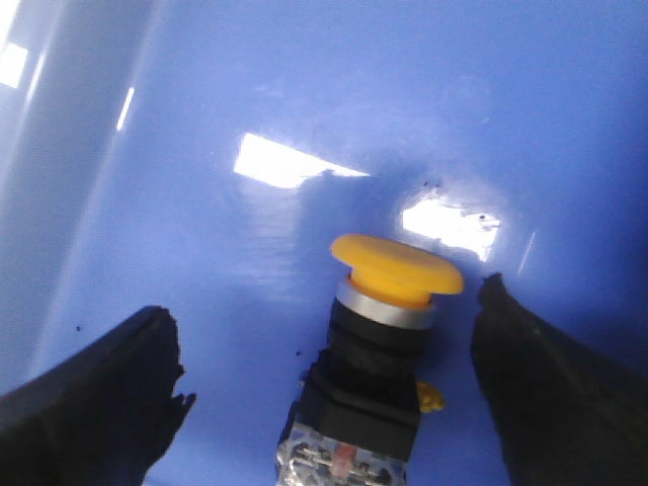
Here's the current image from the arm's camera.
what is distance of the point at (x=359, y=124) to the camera approximately 165 millimetres
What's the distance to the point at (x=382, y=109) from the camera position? approximately 164 millimetres
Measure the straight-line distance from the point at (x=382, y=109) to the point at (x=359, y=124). approximately 9 millimetres
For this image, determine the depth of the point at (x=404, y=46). approximately 163 millimetres
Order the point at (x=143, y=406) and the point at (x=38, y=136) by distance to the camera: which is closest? the point at (x=143, y=406)
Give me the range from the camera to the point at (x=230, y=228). approximately 169 millimetres
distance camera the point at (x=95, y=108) approximately 163 millimetres
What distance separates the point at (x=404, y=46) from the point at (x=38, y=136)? approximately 117 millimetres
